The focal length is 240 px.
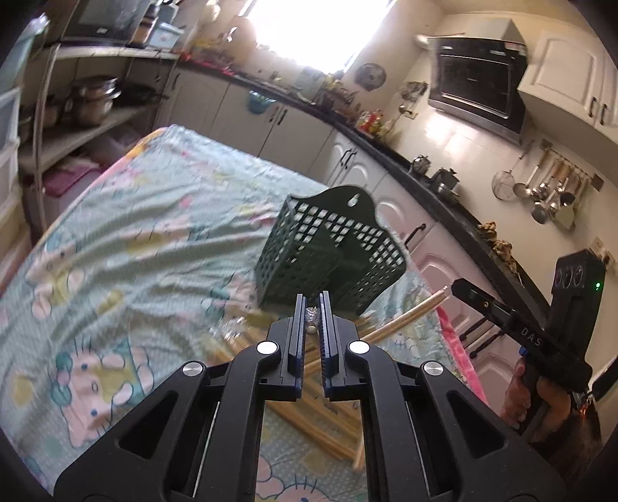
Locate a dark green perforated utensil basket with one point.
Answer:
(328, 247)

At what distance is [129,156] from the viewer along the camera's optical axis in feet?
1.197

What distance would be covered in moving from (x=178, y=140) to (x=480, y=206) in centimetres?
138.4

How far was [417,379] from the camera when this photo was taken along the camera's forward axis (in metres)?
0.063

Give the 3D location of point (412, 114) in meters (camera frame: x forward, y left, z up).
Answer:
(1.666, -0.883, 1.117)

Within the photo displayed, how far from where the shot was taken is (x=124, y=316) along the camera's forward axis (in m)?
0.175

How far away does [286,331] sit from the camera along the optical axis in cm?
9.0

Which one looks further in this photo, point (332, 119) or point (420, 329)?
point (332, 119)

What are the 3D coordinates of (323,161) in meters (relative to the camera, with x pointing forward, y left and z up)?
(1.624, -0.109, 0.603)

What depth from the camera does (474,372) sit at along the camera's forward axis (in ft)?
1.265

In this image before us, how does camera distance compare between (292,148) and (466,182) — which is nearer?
(466,182)

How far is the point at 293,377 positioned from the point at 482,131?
164.6 centimetres

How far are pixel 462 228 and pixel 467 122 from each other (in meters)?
1.133

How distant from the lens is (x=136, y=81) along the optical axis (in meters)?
0.996

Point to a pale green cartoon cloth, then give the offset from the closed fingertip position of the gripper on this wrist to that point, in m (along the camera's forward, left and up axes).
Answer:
[128, 247], offset (0.100, 0.221, 0.033)

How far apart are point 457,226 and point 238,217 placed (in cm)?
60.9

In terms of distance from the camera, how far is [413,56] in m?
1.650

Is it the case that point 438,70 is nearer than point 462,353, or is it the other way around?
point 462,353

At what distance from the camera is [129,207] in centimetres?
27.4
